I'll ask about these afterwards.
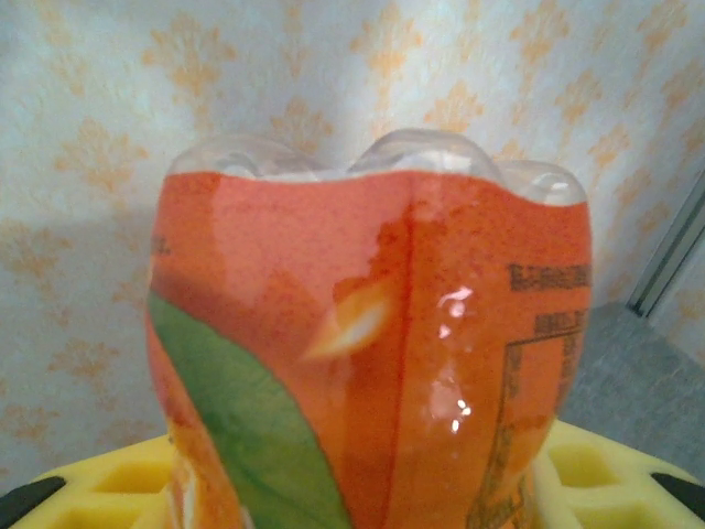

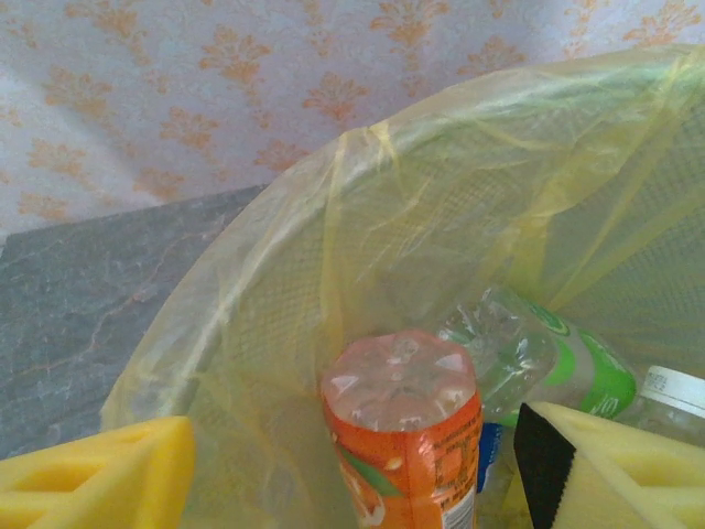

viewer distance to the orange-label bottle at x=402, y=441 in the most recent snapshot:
14.7 cm
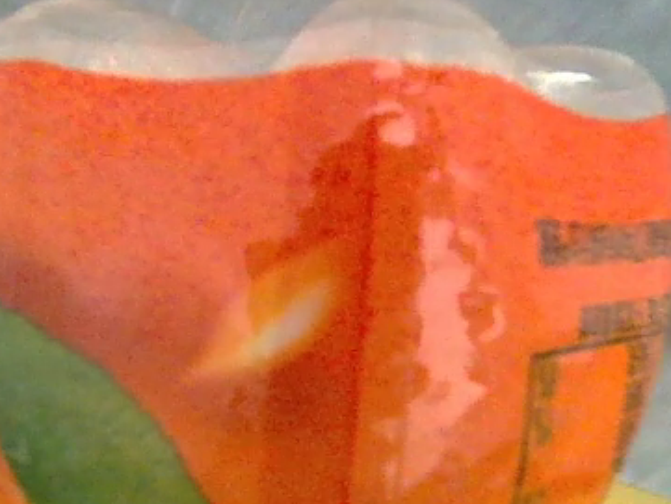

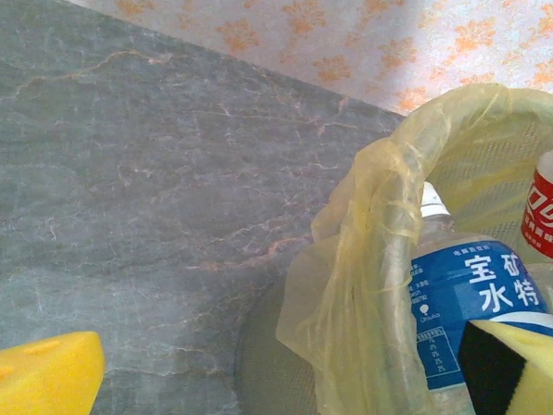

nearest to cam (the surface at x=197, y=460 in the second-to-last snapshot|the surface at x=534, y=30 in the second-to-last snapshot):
The surface at x=197, y=460 in the second-to-last snapshot
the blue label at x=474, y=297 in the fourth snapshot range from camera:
13.4 cm
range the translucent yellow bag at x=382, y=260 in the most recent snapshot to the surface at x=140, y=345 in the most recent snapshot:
28.3 cm
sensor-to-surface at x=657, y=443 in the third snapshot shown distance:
29.1 cm
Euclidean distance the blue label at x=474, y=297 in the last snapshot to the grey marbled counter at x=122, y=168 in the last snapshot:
36.3 cm
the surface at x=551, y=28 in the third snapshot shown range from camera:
30.7 cm
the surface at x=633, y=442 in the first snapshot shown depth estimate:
51.1 cm
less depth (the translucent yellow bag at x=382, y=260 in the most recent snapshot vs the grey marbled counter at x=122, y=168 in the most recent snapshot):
The translucent yellow bag
